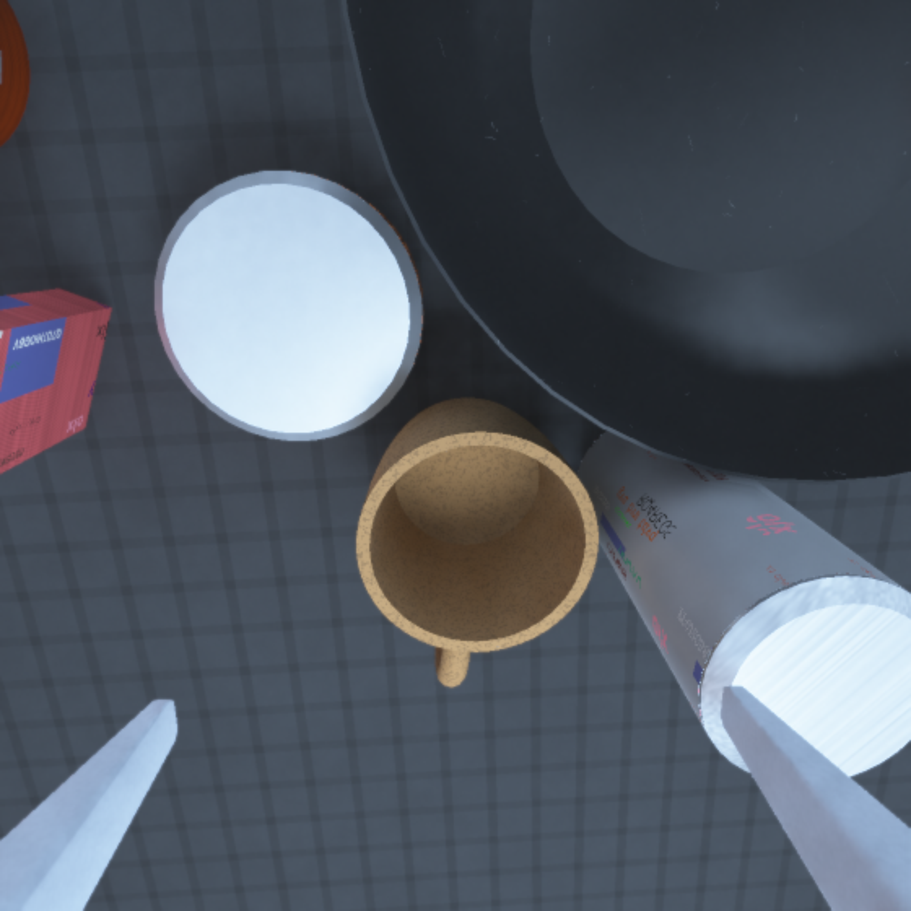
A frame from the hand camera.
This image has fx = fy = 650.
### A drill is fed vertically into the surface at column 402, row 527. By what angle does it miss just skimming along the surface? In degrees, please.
roughly 8 degrees

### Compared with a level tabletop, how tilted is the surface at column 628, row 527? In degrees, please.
roughly 90 degrees

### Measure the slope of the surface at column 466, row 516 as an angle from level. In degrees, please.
roughly 0 degrees

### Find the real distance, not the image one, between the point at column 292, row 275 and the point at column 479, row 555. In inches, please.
roughly 5.0 inches

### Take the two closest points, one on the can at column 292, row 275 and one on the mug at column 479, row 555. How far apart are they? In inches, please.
roughly 0.4 inches

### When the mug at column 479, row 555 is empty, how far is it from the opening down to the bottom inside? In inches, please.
roughly 2.4 inches

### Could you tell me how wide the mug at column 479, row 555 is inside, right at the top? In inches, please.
roughly 2.6 inches

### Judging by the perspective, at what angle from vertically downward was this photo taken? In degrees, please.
roughly 18 degrees

